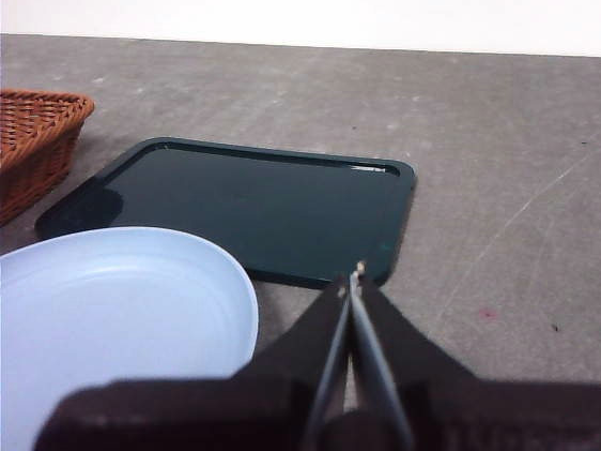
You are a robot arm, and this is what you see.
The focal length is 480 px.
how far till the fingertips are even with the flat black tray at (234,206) 24.7 centimetres
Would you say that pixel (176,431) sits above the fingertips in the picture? No
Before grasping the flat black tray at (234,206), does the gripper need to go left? Yes
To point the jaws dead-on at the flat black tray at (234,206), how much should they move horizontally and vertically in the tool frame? Left by 9.2 centimetres, down by 7.6 centimetres
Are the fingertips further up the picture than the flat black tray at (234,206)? No
